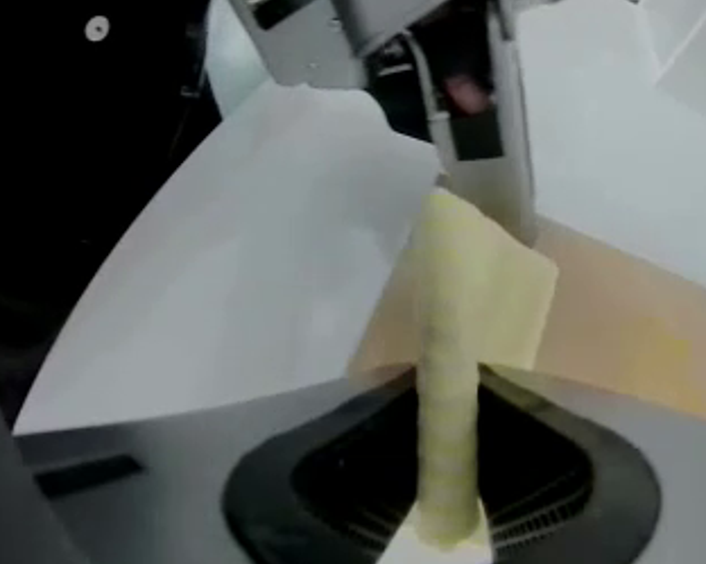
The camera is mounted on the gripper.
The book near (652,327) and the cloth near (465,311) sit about 127 mm from each other.
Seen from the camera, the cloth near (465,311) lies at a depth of 98 mm.
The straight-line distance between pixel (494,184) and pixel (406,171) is 112 mm.
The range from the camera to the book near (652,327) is 136 mm.
